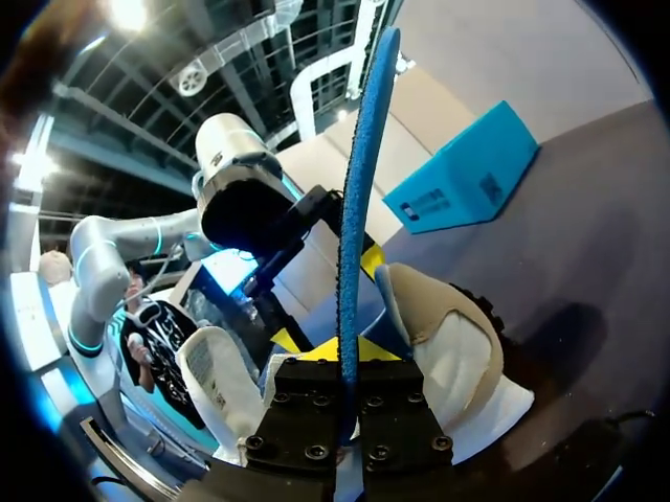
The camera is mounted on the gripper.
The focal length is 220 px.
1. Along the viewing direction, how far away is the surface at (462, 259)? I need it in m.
0.298 m
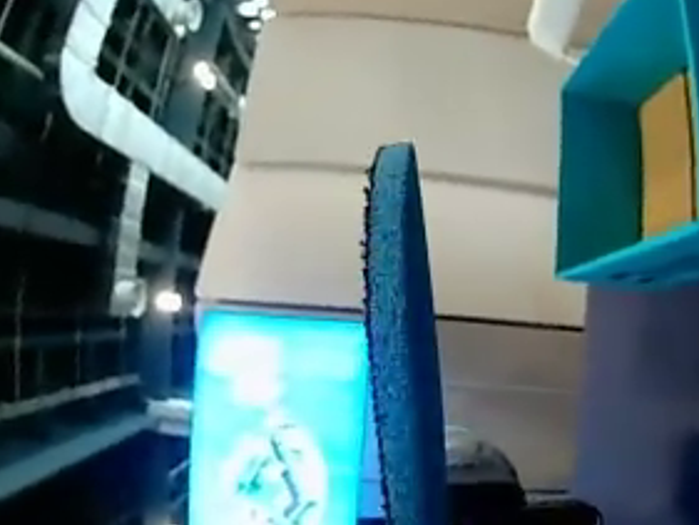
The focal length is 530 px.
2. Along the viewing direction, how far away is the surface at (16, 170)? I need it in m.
3.886 m
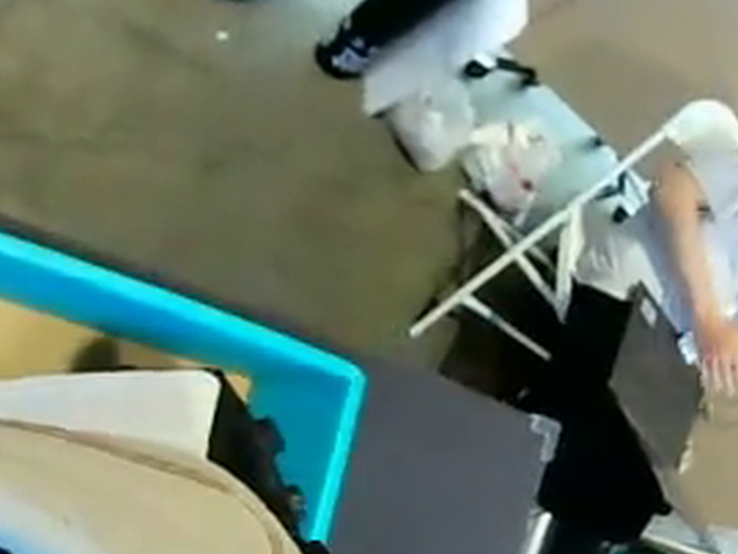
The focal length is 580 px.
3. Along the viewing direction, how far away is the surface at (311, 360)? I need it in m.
0.265 m
